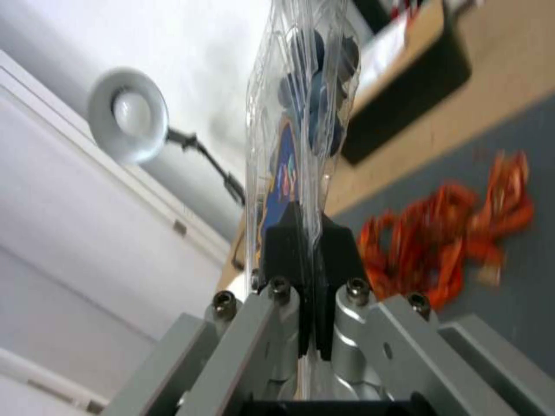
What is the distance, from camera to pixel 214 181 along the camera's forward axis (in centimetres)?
98.7

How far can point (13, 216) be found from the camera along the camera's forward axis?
0.849 metres

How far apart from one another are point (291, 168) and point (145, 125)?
0.432 m

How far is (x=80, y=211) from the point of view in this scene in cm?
86.2

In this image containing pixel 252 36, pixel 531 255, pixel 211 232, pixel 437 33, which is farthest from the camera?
pixel 211 232

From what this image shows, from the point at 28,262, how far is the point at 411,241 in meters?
1.103

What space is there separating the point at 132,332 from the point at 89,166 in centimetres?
46.9

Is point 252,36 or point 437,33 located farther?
point 252,36

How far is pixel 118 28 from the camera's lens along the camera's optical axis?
70.6 centimetres

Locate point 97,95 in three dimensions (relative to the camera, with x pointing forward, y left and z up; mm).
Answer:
(448, 291, 139)

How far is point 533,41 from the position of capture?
343 mm

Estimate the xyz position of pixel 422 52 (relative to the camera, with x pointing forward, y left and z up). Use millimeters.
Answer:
(394, -204, 168)

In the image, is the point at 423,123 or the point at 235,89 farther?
the point at 235,89

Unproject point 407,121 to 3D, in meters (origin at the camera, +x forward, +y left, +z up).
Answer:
(0.457, -0.212, 0.110)

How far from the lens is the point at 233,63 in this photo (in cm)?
67.6

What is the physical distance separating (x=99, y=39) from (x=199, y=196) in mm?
473

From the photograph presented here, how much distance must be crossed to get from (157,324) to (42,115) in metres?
0.591

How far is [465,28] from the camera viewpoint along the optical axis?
0.460 metres

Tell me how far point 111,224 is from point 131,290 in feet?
0.627

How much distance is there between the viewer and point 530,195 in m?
0.268

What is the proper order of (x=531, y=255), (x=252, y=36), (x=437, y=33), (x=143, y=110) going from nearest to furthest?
(x=531, y=255) → (x=437, y=33) → (x=143, y=110) → (x=252, y=36)

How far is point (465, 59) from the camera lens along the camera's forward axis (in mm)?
397

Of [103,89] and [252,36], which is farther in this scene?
[252,36]
